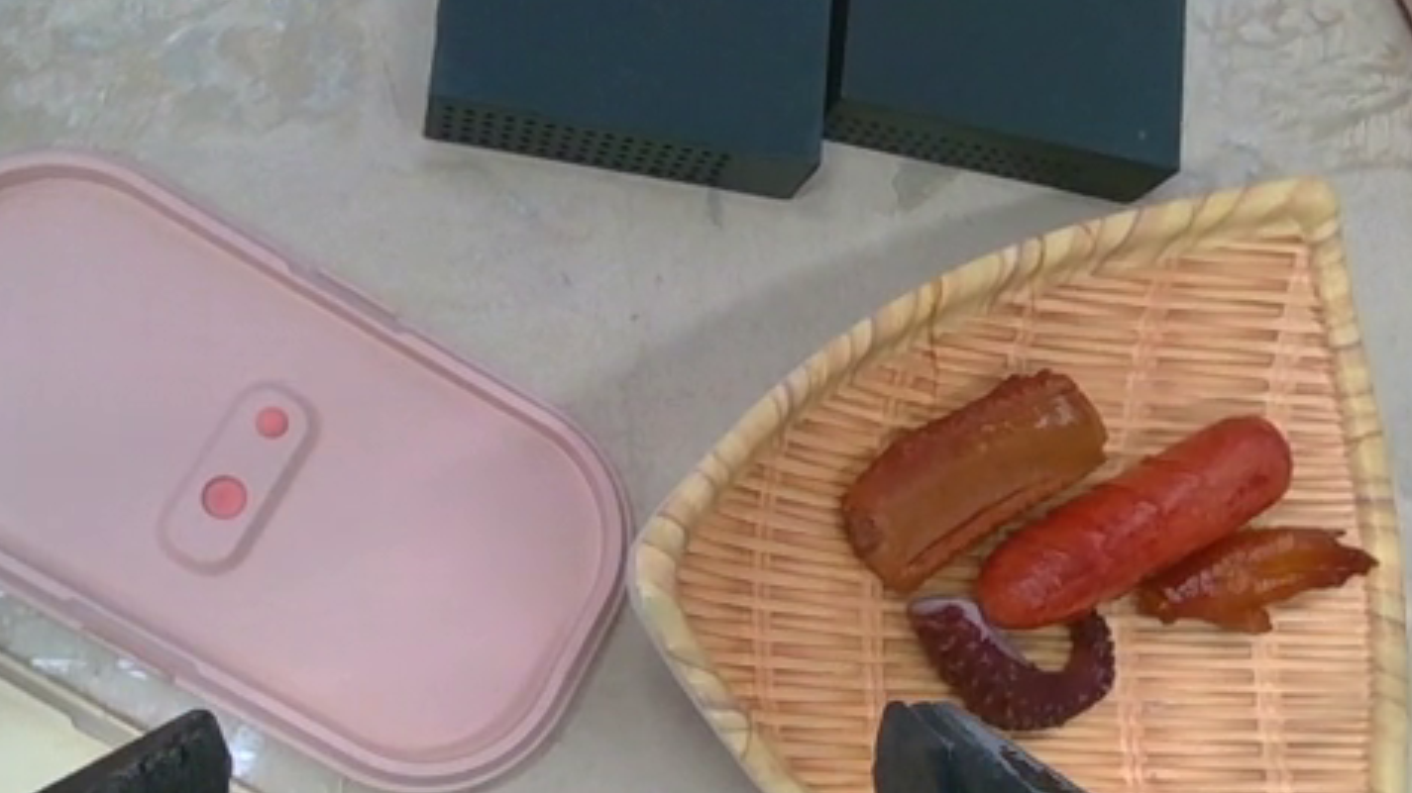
With the gripper at the image centre, which of its sides is less likely to bump the wicker tray seen at (1175, 301), left or right?
[1] left
[2] right
1

Is a rightward sweep from the image centre the one that risks meeting the wicker tray seen at (1175, 301)?
[1] no
[2] yes
2

Counting pixel columns from the left edge, does the red sausage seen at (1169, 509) come before the middle column?
[1] yes
[2] no
2

